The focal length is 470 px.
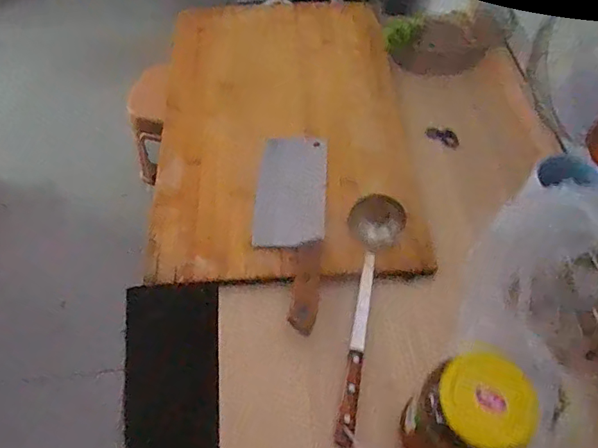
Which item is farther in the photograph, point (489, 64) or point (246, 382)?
point (489, 64)

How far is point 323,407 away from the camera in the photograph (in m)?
0.506

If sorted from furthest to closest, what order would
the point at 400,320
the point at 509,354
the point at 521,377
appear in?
the point at 400,320 > the point at 509,354 > the point at 521,377

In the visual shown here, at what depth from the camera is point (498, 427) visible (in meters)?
0.347

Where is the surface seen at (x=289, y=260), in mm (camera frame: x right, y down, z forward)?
(-12, 45, 580)

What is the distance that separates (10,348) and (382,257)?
1204 millimetres

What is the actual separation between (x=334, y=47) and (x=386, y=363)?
550 millimetres

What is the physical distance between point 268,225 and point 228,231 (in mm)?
54

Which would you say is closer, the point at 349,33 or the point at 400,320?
the point at 400,320

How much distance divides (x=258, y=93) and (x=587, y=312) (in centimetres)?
54.8

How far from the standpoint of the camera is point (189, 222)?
0.616 m

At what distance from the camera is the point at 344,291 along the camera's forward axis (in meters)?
0.557

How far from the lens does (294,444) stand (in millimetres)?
495

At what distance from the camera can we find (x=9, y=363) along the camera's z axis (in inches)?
51.14

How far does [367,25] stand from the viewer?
820 mm

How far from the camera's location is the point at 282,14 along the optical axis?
860 mm

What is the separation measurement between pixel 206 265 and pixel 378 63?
1.500ft

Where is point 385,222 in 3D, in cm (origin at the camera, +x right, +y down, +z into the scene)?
(10.6, -0.2, 57.7)

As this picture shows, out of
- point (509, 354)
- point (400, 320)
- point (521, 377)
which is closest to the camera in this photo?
point (521, 377)

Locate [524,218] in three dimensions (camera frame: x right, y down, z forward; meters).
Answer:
(0.256, -0.006, 0.534)

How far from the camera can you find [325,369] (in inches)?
20.39

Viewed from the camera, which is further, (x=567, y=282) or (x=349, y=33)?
(x=349, y=33)

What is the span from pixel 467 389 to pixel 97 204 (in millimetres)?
1716
